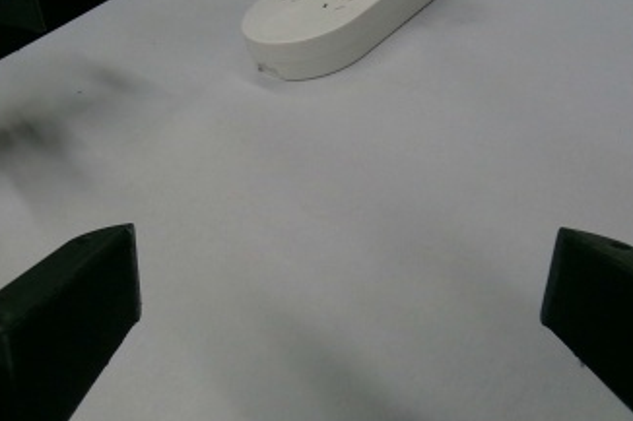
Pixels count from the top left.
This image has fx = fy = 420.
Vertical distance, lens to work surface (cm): 16.4
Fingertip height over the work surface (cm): 7.5
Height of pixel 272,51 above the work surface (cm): 2.4
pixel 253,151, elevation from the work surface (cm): 0.0
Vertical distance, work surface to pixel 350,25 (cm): 2.7
